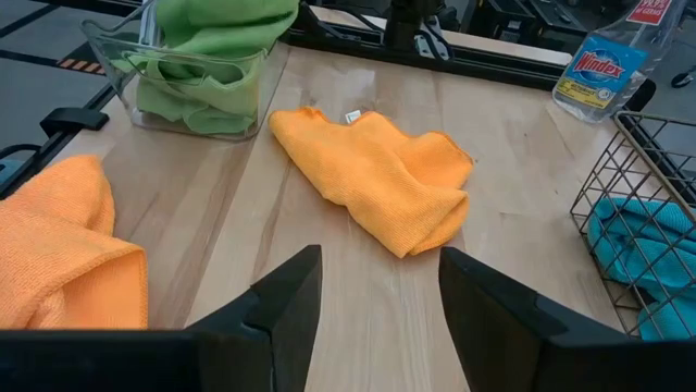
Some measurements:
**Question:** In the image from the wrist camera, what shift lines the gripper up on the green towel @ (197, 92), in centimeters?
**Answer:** left: 16.3, up: 3.2

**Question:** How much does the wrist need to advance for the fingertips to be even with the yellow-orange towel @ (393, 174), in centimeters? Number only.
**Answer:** 23.6

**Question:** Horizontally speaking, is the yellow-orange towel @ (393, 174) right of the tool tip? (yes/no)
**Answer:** Yes.

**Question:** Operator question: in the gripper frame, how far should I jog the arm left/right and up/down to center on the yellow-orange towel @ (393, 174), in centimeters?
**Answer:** right: 3.2, down: 4.5

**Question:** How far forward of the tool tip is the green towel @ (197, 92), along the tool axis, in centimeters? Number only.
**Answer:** 26.8

